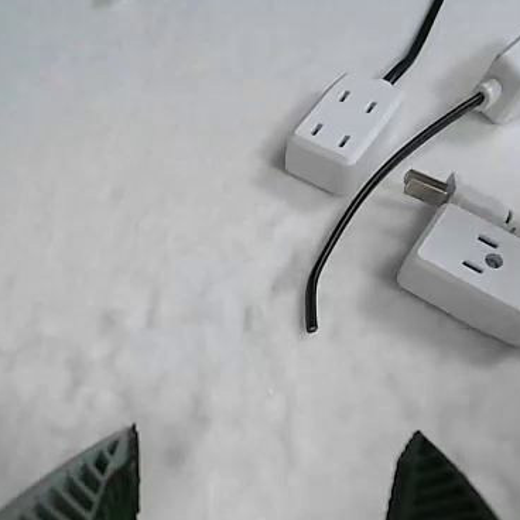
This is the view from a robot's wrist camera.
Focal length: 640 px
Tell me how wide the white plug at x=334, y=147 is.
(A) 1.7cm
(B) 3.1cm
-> (B)
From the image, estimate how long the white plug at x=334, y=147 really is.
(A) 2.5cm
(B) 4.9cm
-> (B)
